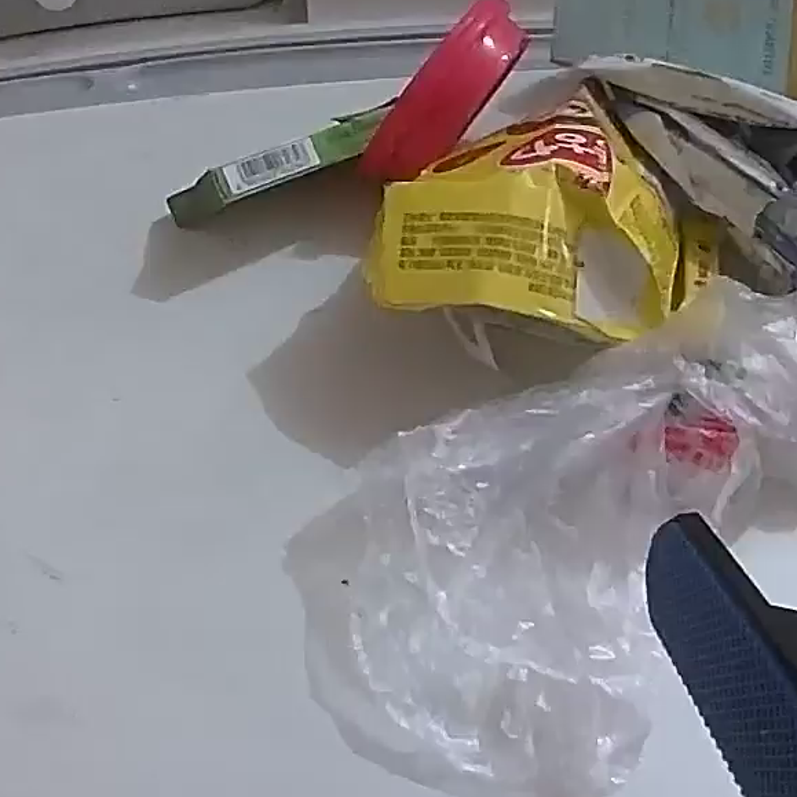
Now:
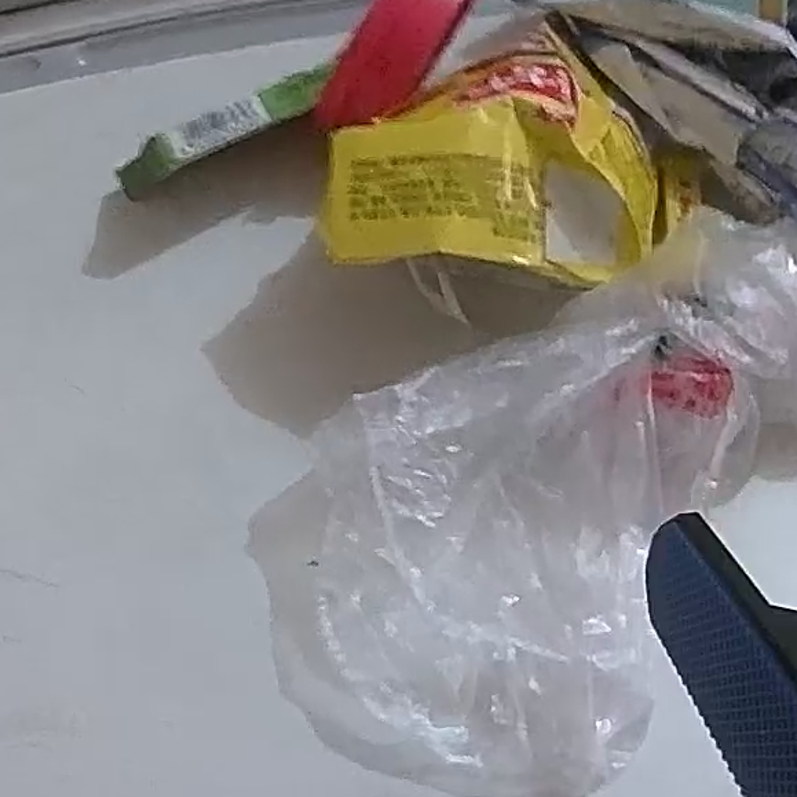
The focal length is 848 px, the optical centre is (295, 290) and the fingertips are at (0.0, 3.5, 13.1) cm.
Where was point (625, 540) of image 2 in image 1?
[633, 576]
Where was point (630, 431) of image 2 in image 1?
[643, 478]
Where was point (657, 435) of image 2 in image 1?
[667, 483]
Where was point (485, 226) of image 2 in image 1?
[521, 282]
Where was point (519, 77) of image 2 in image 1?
[561, 144]
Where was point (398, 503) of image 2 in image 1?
[430, 531]
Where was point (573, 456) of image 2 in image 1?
[590, 497]
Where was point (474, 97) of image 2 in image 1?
[519, 160]
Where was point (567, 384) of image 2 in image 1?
[589, 432]
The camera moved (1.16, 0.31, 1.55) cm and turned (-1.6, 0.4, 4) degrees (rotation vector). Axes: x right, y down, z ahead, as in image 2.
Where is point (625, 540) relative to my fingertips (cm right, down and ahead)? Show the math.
In image 1: (633, 576)
Lens distortion: too large to triangulate
Estimated depth: about 16.5 cm
Right of the camera: about 7.0 cm
Down from the camera: about 5.3 cm
From the fingertips = (right, down, depth) - fingertips = (7.0, 5.3, 16.5) - (0.0, 3.5, 13.1) = (7.0, 1.8, 3.4) cm
Between the fingers? no
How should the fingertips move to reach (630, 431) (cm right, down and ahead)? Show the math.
In image 1: (643, 478)
Lens distortion: too large to triangulate
Estimated depth: about 17.3 cm
Right of the camera: about 7.3 cm
Down from the camera: about 3.1 cm
From the fingertips = (right, down, depth) - fingertips = (7.3, 3.1, 17.3) - (0.0, 3.5, 13.1) = (7.3, -0.4, 4.2) cm
Between the fingers? no
